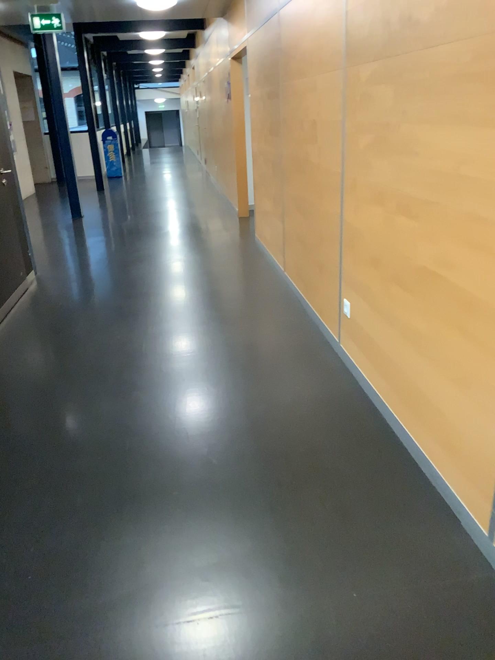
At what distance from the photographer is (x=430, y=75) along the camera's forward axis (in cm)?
184

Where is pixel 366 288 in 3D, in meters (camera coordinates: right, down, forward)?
(0.59, -0.17, 2.71)

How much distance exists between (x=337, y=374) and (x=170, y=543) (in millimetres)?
1453

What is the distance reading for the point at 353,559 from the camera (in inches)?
70.8

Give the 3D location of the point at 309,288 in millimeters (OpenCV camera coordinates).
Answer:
(447, -242, 3887)

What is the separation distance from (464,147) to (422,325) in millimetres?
692

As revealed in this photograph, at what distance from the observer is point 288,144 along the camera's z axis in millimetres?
4031

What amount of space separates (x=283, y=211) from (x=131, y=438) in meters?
2.50

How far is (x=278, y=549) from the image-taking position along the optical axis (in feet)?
6.10

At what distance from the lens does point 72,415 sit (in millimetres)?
2752

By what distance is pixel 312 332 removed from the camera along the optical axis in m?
3.62

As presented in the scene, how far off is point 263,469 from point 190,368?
1.05m

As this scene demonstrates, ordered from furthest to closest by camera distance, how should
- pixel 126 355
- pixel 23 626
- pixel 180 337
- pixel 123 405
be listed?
1. pixel 180 337
2. pixel 126 355
3. pixel 123 405
4. pixel 23 626

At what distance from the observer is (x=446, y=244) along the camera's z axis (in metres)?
1.86

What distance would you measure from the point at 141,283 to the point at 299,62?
2.22 m

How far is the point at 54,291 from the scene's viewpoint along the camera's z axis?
4715mm

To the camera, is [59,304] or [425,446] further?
[59,304]

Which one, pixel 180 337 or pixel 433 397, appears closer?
pixel 433 397

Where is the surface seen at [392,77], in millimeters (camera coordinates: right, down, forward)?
(572, -964, 2150)

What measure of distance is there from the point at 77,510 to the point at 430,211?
1.71 metres

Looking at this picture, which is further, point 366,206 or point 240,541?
point 366,206

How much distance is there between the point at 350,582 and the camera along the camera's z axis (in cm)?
171

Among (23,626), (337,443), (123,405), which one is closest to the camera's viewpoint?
(23,626)
